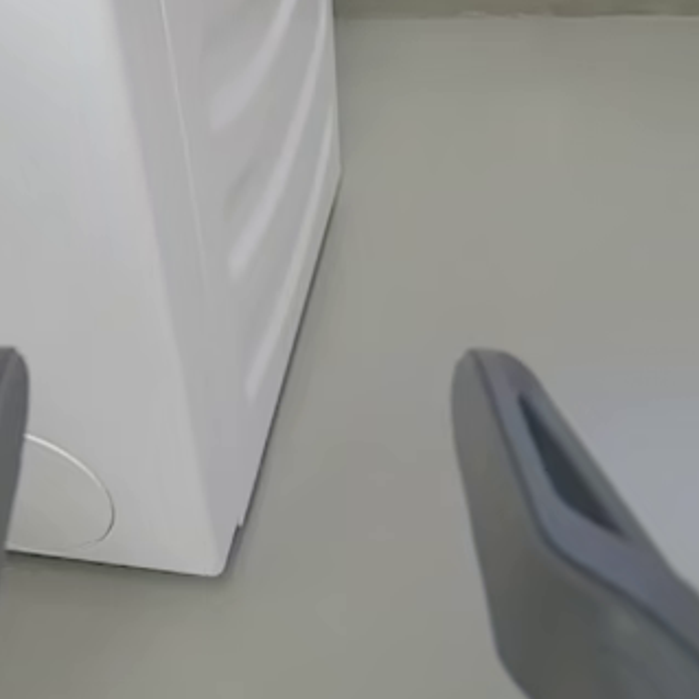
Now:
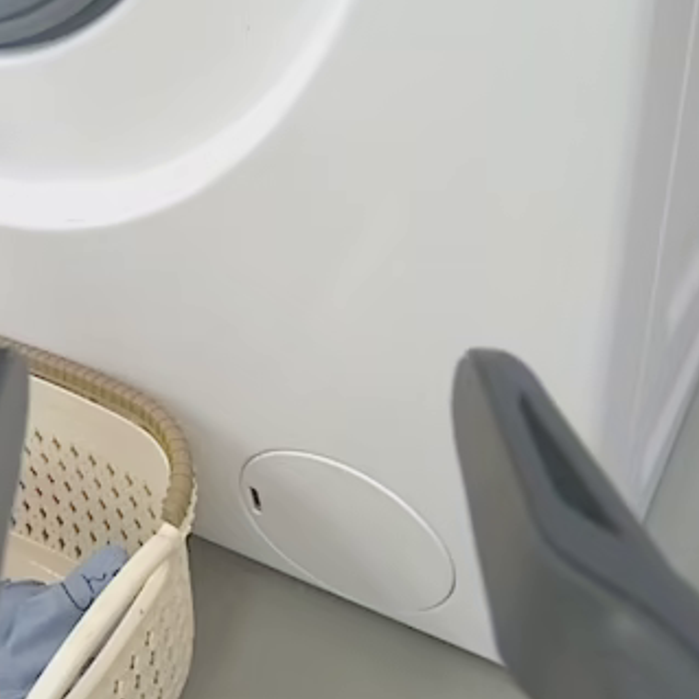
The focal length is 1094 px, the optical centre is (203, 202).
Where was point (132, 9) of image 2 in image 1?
out of view
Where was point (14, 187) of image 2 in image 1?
out of view
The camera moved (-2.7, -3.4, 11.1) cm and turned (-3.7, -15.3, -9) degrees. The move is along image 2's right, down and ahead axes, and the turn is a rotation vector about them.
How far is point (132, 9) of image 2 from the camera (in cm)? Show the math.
In image 1: out of view, so can't triangulate
Depth ≈ 38.0 cm
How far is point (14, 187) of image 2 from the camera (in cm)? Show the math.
In image 1: out of view, so can't triangulate
Depth ≈ 47.1 cm
